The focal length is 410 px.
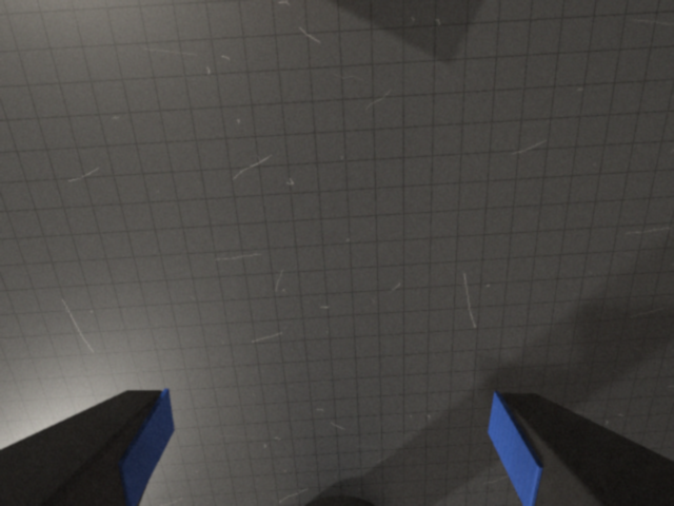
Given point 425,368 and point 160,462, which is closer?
point 425,368

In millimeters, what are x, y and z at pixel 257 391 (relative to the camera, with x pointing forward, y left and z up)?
(305, 59, -102)

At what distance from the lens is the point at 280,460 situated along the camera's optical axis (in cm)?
32.8

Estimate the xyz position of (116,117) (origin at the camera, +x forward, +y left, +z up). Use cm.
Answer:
(23.7, 12.6, 7.8)

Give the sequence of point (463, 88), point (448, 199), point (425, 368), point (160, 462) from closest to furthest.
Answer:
point (463, 88) < point (448, 199) < point (425, 368) < point (160, 462)

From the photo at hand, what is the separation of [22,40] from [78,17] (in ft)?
0.111

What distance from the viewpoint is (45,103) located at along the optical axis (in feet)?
0.767

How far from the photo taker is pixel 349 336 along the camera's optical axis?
0.292 m

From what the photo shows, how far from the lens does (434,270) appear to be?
10.86 inches

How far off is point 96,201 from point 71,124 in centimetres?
4.5

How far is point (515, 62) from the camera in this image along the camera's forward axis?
9.19 inches

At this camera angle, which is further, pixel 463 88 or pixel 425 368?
pixel 425 368

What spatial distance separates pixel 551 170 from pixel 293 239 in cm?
16.6

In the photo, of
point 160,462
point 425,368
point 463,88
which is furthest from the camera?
point 160,462

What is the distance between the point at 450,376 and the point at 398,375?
0.038 metres

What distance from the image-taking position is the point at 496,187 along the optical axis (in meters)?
0.258

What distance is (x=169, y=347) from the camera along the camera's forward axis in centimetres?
29.0

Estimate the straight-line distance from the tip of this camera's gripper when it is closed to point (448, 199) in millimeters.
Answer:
203

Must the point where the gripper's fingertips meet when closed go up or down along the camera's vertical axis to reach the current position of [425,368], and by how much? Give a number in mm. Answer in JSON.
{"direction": "down", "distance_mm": 54}

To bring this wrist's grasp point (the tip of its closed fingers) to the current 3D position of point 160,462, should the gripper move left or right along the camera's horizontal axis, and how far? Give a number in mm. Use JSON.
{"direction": "left", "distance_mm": 138}

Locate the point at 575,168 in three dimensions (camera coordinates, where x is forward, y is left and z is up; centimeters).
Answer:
(25.5, -14.7, 5.2)

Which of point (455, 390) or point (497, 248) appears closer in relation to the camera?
point (497, 248)

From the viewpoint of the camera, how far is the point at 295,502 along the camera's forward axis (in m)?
0.345

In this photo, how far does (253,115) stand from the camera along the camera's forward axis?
0.785ft

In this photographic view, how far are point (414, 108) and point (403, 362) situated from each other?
0.174m

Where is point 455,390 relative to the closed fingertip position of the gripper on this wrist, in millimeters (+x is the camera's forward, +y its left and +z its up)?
(230, -90, -73)

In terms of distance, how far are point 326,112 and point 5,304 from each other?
246mm
